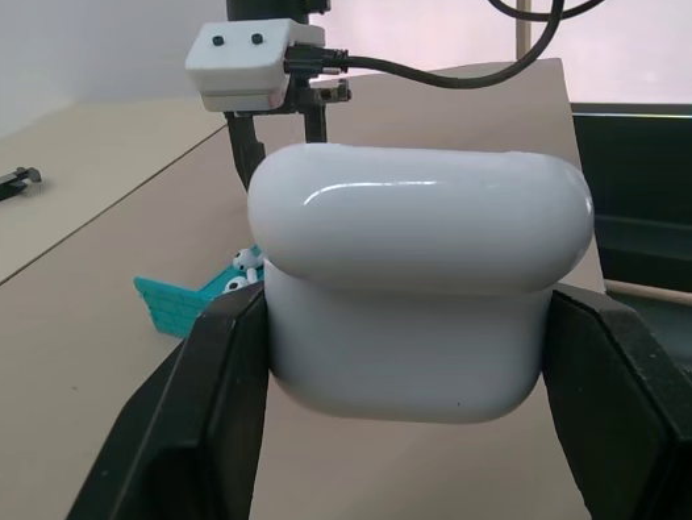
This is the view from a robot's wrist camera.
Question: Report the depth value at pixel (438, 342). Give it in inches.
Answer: 3.4 in

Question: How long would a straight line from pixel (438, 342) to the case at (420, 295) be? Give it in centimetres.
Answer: 0.9 cm

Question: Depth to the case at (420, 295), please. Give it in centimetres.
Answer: 8.4 cm

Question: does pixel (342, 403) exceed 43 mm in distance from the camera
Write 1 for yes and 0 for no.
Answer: 1

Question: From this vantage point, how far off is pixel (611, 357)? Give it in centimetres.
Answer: 6.8 cm

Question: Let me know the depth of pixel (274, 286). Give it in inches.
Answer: 3.4 in

